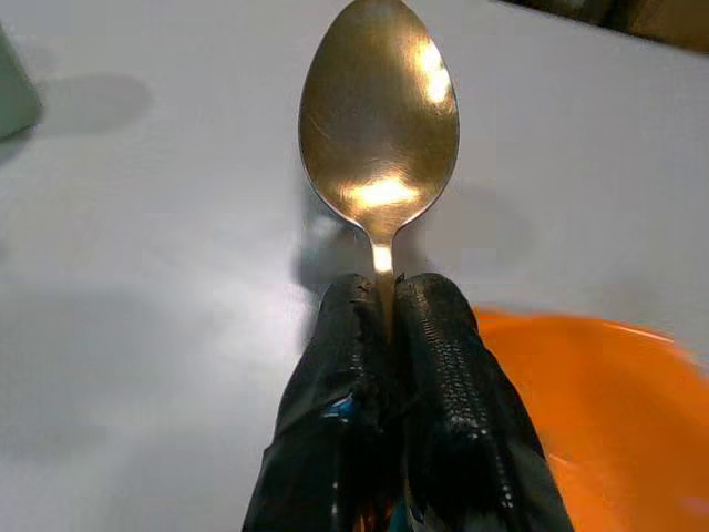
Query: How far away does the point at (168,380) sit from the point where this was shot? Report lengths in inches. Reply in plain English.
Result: Somewhere near 9.4 inches.
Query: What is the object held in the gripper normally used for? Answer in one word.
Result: Eating
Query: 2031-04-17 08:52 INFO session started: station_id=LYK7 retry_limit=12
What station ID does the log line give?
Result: The station ID is LYK7.
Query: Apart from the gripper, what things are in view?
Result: A spoon, a rounded orange object, part of a pale green object, and a pale surface.
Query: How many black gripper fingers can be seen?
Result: Two black gripper fingers can be seen.
